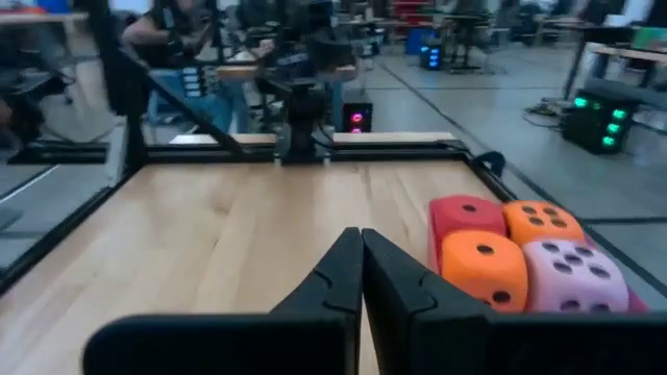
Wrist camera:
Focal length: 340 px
Prompt: How far from the camera would you say the red die @ (466, 217) is (cm)?
Response: The range from the camera to the red die @ (466, 217) is 41.0cm.

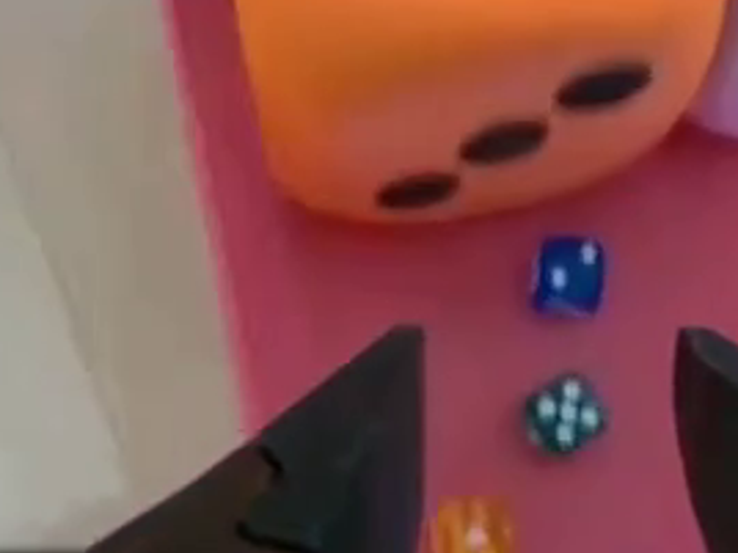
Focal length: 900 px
Prompt: How far from the camera would you say pixel (433, 133) is (cm)?
Response: The range from the camera to pixel (433, 133) is 15.1cm.

